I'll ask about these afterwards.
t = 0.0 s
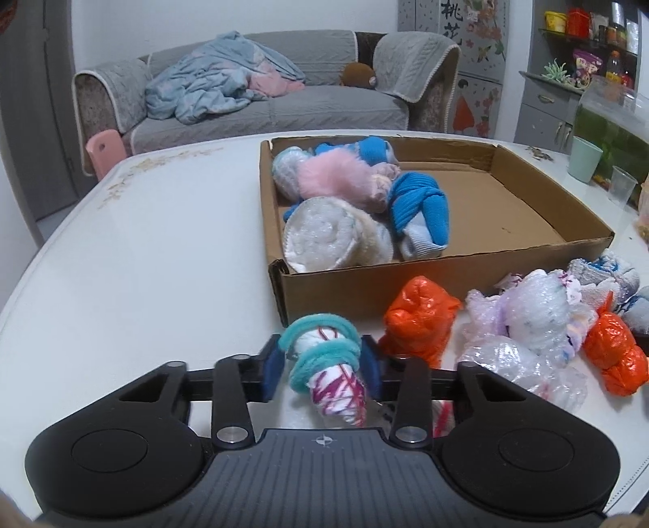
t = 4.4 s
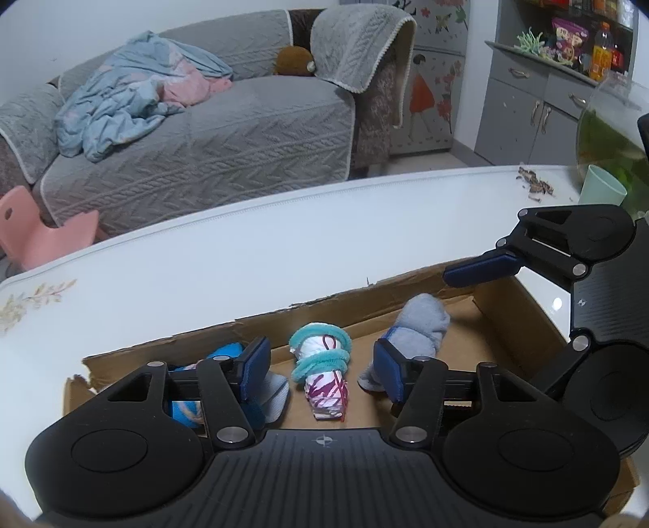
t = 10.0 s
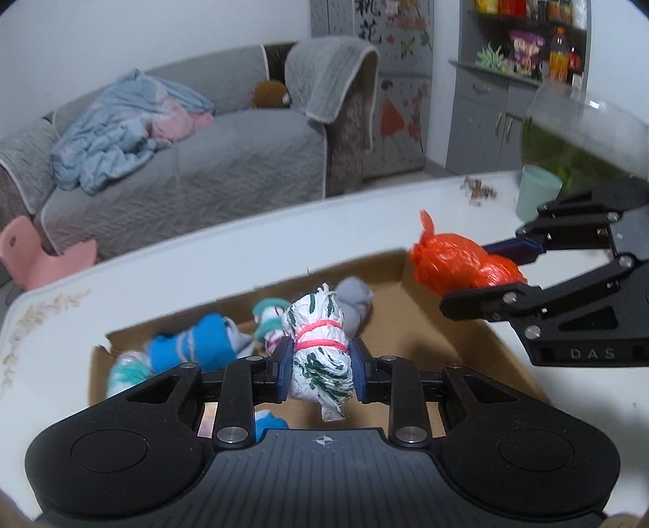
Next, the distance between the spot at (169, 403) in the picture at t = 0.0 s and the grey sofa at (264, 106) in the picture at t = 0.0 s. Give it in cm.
125.5cm.
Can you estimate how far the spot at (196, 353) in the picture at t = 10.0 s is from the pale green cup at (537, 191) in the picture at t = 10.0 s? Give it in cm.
50.5cm.
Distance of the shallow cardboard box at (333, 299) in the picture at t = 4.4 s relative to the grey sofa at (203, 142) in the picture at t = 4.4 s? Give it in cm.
86.0cm.
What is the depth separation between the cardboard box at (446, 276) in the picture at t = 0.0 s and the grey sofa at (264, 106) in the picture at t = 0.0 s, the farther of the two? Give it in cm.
90.4cm.
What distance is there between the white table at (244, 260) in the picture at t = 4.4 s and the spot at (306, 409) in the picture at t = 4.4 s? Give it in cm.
15.5cm.
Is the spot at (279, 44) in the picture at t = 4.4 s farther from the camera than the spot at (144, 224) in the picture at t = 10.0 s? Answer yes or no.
Yes.
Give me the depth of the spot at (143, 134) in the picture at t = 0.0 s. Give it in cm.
94.3cm.
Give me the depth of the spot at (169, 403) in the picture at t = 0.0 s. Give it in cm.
6.9cm.
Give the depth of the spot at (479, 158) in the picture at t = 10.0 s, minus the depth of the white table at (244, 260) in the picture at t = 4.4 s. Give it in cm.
97.6cm.
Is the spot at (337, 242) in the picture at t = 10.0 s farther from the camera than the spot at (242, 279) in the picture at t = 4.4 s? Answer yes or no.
Yes.
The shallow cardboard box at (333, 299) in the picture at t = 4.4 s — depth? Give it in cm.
19.0cm.
